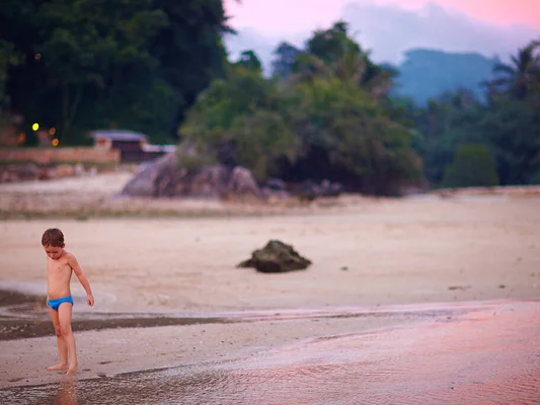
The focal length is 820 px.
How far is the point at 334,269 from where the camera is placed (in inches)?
465

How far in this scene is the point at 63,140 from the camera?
189ft

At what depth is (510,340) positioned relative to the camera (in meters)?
7.02

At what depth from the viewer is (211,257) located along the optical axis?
13302 mm

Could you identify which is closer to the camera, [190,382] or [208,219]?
[190,382]

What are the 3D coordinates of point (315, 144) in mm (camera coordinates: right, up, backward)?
(1722, 2201, -31163)

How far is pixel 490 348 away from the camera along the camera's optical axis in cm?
673

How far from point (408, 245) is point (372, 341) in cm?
779

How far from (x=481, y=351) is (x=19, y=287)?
6133 millimetres

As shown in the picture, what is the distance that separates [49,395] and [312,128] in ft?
86.8

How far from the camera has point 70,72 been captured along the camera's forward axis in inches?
2151

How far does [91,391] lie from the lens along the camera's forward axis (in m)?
5.49

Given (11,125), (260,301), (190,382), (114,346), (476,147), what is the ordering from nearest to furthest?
(190,382), (114,346), (260,301), (476,147), (11,125)

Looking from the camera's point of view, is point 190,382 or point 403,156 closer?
point 190,382

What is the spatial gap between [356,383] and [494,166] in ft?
153

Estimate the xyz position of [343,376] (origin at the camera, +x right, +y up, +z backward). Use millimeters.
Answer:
(528, -1241, -5893)

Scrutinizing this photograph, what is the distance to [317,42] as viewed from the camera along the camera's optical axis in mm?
59701

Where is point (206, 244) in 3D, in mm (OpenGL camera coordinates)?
(-1173, -773, -15144)

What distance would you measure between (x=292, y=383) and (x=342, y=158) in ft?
85.7

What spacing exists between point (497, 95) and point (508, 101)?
5.59 meters

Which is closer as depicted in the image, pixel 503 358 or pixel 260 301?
pixel 503 358

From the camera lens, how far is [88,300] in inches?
246

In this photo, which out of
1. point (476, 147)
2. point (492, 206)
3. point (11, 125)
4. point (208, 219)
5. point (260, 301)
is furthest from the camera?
point (11, 125)
